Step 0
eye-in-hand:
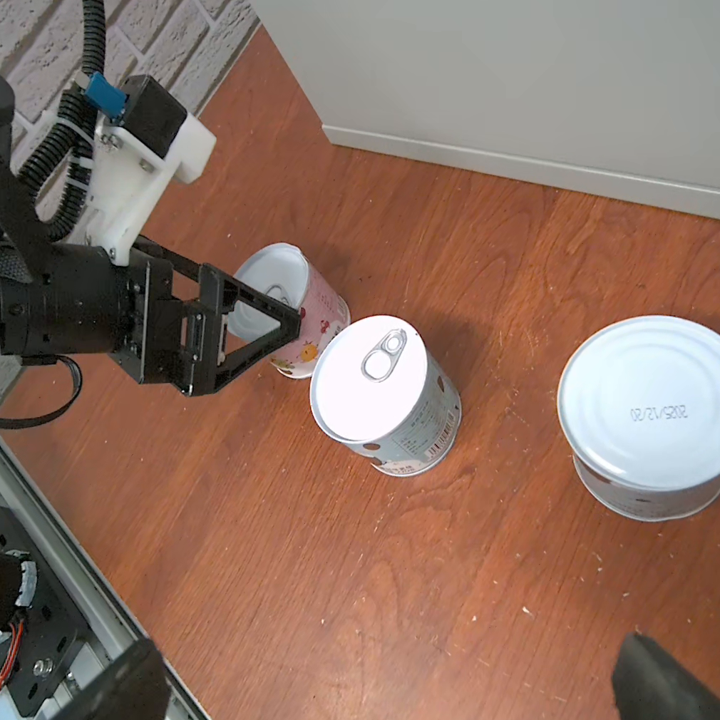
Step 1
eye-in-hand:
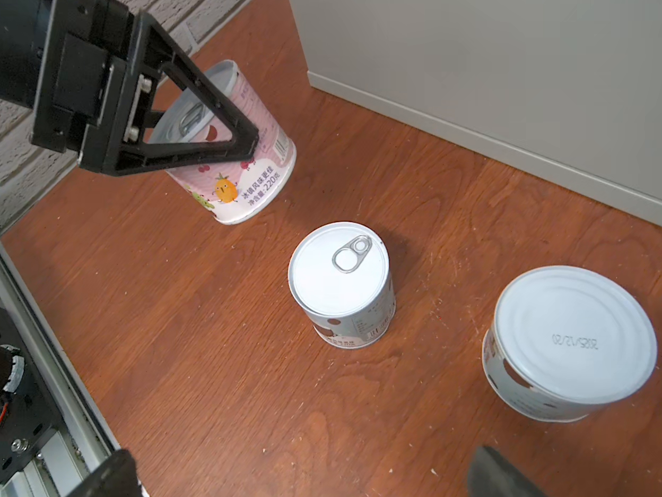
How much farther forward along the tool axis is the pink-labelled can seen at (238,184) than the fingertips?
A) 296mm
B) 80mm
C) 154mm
C
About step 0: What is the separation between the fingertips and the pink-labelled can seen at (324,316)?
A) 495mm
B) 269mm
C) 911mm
B
